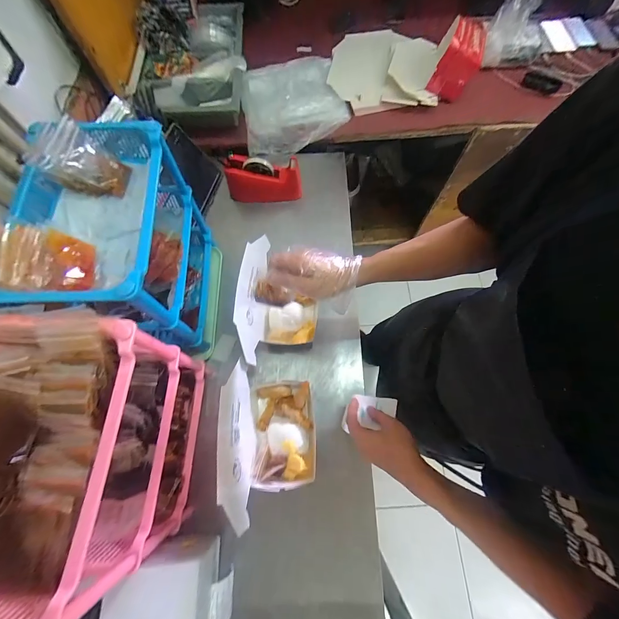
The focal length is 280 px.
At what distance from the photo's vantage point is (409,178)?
1.538 m

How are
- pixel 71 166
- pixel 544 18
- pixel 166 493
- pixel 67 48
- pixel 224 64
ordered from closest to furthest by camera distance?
pixel 71 166
pixel 166 493
pixel 67 48
pixel 224 64
pixel 544 18

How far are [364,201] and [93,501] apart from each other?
1.729 meters

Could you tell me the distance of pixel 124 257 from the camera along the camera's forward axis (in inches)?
17.03

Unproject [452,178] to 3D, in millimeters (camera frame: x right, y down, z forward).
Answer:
(512, -471, 1018)

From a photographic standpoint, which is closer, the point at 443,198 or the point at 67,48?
the point at 67,48

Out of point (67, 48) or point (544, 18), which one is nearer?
point (67, 48)

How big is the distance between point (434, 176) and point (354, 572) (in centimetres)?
169.7

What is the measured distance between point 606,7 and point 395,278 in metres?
1.516

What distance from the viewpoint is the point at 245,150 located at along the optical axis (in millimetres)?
916

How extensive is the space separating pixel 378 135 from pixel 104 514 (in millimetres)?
1091

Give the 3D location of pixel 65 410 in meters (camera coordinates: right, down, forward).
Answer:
(-0.270, 0.112, 0.314)

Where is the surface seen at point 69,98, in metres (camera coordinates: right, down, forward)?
(-0.540, -0.475, 0.639)

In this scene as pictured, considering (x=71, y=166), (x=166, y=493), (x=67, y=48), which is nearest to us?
(x=71, y=166)

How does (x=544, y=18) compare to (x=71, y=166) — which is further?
(x=544, y=18)

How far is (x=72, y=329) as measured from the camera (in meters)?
0.323

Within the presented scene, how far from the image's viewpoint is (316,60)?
90.5 centimetres

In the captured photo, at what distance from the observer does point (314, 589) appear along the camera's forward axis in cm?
52.8

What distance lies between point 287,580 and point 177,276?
607 mm

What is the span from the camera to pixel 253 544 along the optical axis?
1.859ft

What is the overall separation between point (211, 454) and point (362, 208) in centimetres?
154.4

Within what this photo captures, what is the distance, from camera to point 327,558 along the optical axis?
1.852 feet

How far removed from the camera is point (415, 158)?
140.1cm
